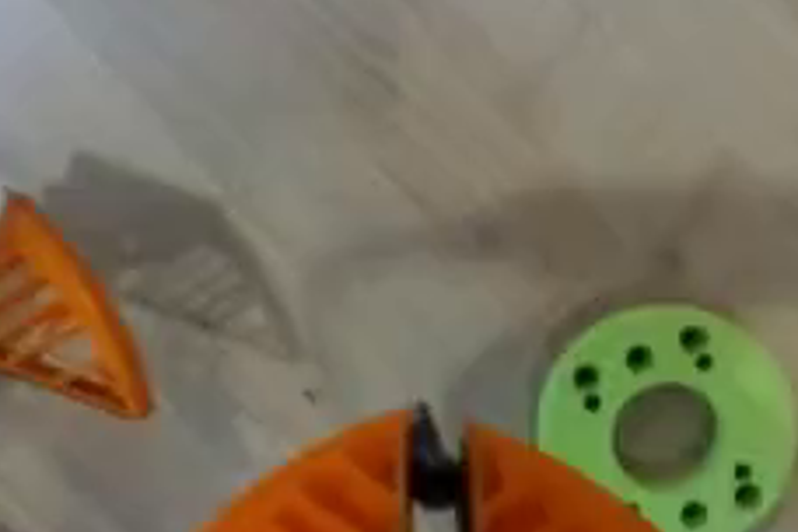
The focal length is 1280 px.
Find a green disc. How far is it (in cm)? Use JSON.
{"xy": [666, 397], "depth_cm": 45.1}
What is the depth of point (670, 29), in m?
0.429
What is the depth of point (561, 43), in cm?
43.2
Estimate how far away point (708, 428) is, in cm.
45.2
